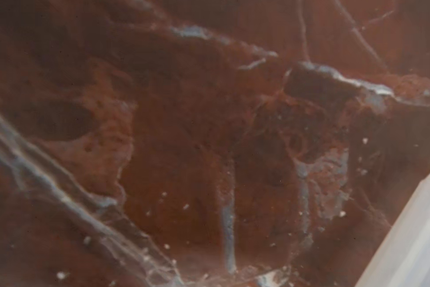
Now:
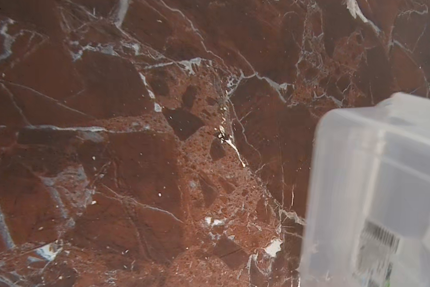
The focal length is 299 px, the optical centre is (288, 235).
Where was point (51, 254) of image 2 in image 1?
[273, 286]
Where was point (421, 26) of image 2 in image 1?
out of view
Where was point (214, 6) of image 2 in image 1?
out of view
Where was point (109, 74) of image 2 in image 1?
out of view
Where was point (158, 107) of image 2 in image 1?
out of view
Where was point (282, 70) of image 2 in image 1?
out of view
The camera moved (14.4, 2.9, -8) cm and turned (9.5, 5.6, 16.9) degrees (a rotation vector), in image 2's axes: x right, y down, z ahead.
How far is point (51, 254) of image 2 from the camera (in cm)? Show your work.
Match in image 1: (273, 286)
Lens distortion: small
Without the rotation = (273, 286) rotated by (-9.5, -5.6, -16.9) degrees = (266, 346)
Shift in x = 266 - 51 = 215 px
Pixels from centre = 266 - 288 = -22 px
Depth = (focal length * move right - pixels from centre * move ahead) / shift = (299 * 14.4 - (-22) * (-8)) / 215 = (4305.6 - 176) / 215 = 4129.6 / 215 = 19.2 cm
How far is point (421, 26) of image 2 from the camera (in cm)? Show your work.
Match in image 1: out of view, so can't triangulate
Depth ~ 45.9 cm
